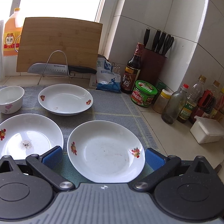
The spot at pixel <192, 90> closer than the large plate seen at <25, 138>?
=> nope
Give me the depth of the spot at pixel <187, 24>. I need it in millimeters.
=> 404 millimeters
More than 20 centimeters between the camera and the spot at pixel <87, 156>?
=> yep
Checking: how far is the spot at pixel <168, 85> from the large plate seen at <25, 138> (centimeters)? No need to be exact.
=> 59 centimeters
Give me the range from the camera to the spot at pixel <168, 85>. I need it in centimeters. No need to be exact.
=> 56 centimeters
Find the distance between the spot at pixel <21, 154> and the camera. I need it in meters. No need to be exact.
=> 0.22 meters
